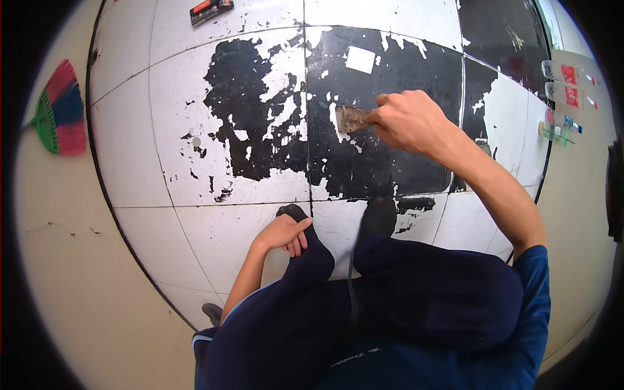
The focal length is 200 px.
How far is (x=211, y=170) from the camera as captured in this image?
426 millimetres

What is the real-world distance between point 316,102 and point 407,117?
223 mm

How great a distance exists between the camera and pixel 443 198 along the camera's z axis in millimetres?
508

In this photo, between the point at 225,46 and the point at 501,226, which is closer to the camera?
the point at 501,226

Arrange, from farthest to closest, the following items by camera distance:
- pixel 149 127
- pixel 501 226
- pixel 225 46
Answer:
pixel 149 127 → pixel 225 46 → pixel 501 226

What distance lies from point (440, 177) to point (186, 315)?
1310 mm

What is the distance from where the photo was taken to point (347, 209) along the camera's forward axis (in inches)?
19.47

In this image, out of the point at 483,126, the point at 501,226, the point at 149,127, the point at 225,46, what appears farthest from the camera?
the point at 483,126

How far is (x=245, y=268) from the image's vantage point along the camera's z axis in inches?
14.23

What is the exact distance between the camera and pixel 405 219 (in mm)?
531

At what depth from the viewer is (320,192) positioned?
1.541ft

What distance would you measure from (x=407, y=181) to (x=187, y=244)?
27.08 inches

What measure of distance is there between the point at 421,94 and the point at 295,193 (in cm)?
34.4

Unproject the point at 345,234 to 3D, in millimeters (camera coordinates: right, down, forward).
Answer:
(71, 117, 529)

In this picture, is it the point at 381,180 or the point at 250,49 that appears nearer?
the point at 250,49

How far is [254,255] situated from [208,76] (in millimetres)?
395

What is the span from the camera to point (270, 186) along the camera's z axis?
0.455 m

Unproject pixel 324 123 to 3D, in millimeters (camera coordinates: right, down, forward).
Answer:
(11, -141, 399)

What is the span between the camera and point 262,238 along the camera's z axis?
0.394 meters

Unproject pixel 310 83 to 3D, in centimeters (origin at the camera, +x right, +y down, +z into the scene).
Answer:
(-1.8, -21.7, 35.8)

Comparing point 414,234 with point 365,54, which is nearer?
point 365,54

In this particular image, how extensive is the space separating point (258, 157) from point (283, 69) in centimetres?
19.9

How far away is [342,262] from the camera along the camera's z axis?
574 mm
